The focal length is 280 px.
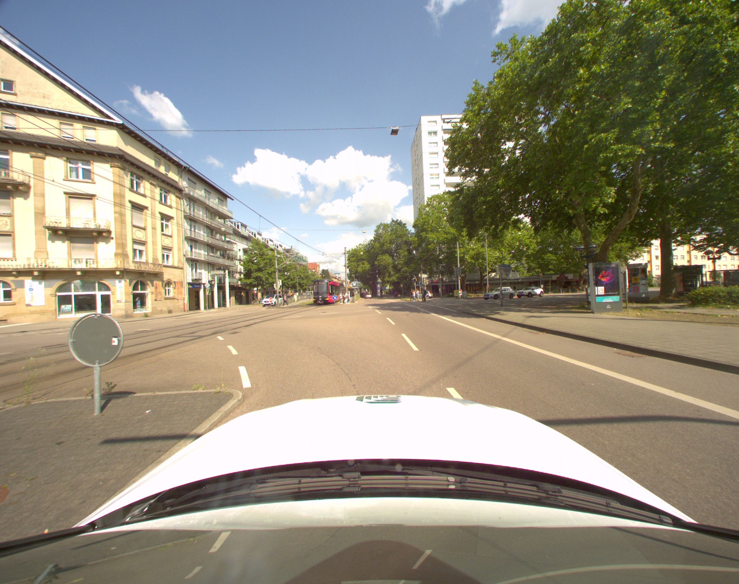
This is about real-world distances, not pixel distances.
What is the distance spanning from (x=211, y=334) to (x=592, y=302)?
56.5 feet

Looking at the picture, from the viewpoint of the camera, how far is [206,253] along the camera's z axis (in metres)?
41.1

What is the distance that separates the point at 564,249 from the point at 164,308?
67.5 metres

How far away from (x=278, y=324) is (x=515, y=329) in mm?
11160

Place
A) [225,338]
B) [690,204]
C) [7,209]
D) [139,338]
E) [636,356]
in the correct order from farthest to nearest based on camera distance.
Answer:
[7,209], [690,204], [139,338], [225,338], [636,356]

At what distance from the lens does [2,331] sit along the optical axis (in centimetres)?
2002

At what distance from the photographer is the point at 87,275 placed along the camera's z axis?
25.3 metres

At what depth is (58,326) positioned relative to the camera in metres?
21.8

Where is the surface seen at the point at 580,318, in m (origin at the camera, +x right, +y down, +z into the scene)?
(8.73, 1.20, 11.75)

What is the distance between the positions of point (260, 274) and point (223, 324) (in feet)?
138

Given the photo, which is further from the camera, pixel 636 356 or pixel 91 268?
pixel 91 268

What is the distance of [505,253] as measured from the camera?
54.1m

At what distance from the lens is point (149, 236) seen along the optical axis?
30.0 metres

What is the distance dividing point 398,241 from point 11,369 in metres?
71.6

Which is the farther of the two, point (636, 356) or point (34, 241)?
point (34, 241)

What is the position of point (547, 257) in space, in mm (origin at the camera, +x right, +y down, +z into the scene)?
(34087, -6323, 54443)

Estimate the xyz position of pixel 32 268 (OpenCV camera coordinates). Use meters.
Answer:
(-28.73, -1.80, 23.25)

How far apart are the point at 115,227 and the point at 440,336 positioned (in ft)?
106

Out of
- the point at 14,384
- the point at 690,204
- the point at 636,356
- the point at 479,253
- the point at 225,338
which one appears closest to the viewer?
the point at 14,384

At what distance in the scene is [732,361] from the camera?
514cm

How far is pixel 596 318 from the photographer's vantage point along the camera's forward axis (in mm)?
11696

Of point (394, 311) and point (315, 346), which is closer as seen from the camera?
point (315, 346)

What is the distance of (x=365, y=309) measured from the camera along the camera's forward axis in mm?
23459
